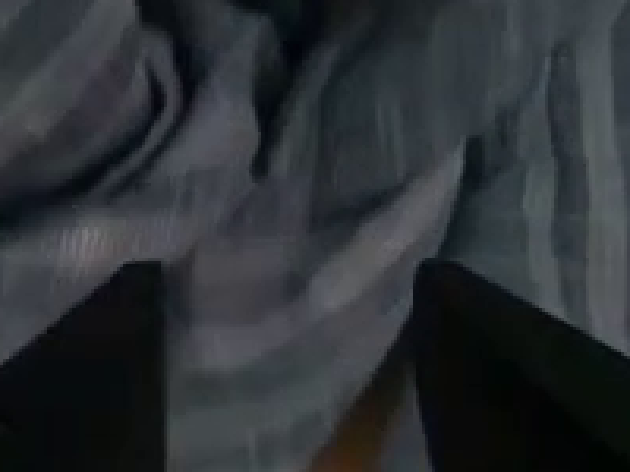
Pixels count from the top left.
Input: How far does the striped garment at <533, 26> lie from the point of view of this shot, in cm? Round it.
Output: It's 19 cm away.
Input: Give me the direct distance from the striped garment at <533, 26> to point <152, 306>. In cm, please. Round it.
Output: I get 12 cm.
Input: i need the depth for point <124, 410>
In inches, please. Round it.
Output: Maybe 3 in.
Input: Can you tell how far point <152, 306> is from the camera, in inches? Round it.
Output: Roughly 4 in from the viewpoint.
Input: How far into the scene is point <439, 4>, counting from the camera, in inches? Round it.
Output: Estimated at 7 in.
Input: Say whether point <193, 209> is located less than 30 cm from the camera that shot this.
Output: Yep
